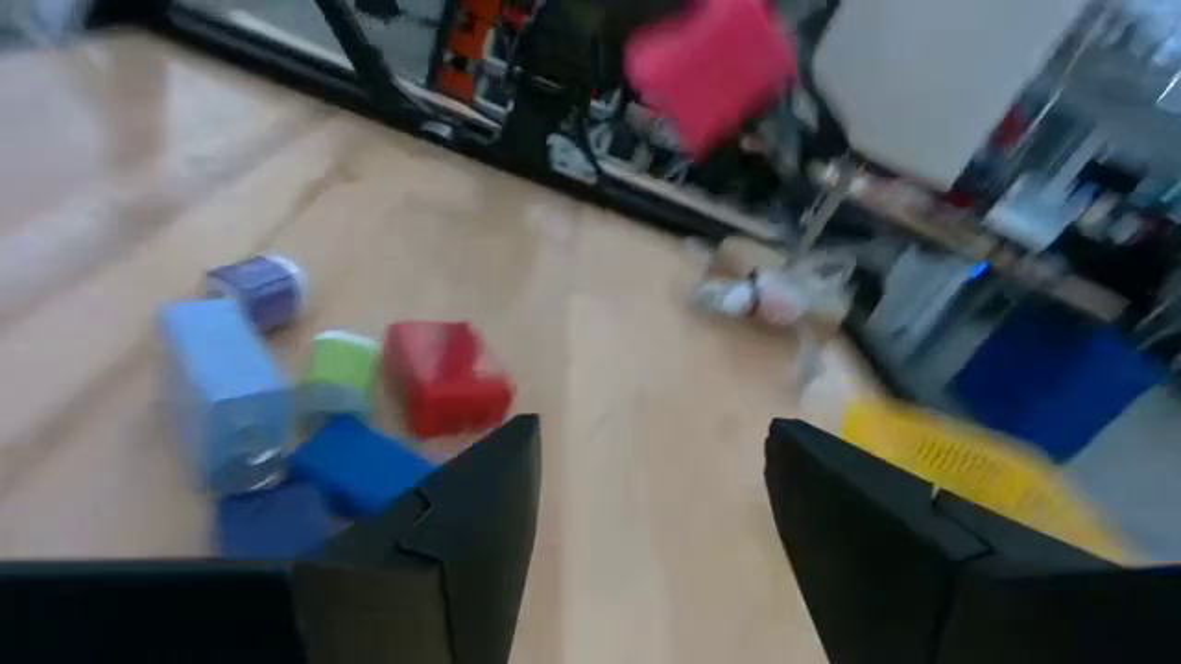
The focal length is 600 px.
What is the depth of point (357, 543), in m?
0.06
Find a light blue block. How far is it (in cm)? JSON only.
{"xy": [231, 399], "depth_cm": 19.7}
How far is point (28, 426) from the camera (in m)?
0.21
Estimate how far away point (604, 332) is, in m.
0.42
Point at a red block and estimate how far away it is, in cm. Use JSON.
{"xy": [449, 379], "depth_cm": 27.5}
